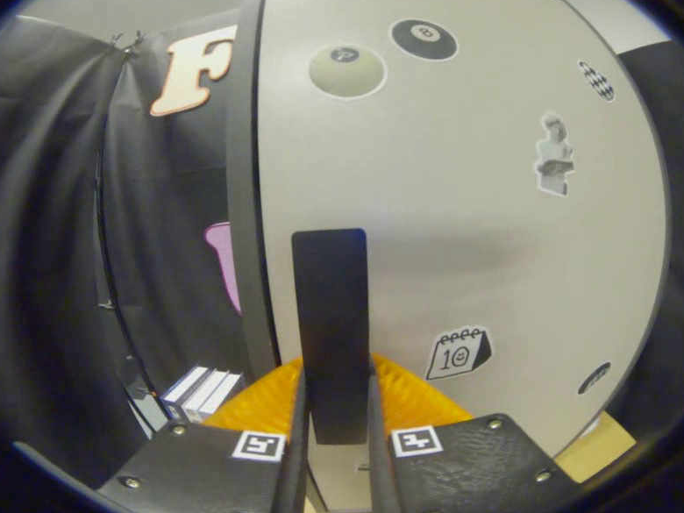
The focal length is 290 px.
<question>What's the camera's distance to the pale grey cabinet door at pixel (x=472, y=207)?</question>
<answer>Somewhere near 14.5 cm.</answer>
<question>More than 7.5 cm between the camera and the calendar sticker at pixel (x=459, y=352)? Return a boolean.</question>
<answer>True</answer>
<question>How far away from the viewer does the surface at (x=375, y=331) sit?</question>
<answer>Its depth is about 15.4 cm.</answer>
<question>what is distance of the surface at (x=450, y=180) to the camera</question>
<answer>Estimated at 14.2 cm.</answer>
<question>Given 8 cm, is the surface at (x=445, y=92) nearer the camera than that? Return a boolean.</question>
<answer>False</answer>
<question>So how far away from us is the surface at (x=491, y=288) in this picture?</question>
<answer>Around 15.4 cm.</answer>
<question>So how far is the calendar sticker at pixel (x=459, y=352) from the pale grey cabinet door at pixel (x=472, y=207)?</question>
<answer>The distance is about 10.2 cm.</answer>
